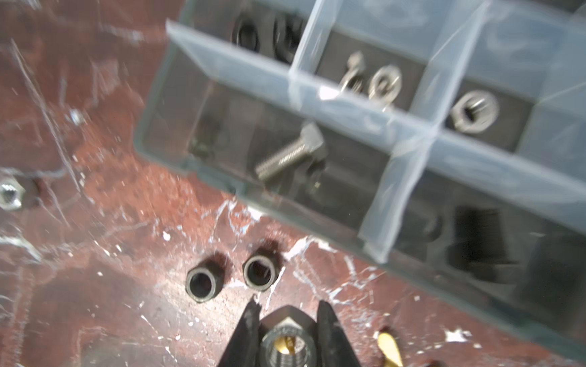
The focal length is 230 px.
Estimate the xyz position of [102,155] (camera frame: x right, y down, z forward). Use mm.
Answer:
(-158, -22, 183)

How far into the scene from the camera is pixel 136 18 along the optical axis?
0.183 metres

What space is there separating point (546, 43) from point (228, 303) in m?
0.236

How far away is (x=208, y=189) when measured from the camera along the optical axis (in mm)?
175

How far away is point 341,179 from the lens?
166 mm

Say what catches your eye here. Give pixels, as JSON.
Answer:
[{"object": "hex nut", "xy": [286, 351]}]

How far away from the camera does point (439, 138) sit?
0.105 metres

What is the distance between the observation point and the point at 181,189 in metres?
0.177

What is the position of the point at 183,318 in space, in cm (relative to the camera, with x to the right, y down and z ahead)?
(-8.5, 9.8, 17.4)

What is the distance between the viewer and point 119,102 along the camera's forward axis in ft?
0.599

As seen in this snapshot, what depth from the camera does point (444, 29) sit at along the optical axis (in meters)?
0.130

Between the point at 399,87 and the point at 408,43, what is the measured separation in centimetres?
3.0

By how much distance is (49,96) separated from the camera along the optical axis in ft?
0.616

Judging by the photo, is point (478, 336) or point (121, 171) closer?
point (478, 336)

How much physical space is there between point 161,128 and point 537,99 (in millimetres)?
243

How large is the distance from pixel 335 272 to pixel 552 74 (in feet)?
0.546

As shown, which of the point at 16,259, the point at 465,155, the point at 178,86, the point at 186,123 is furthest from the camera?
the point at 16,259

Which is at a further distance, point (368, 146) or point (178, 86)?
point (368, 146)
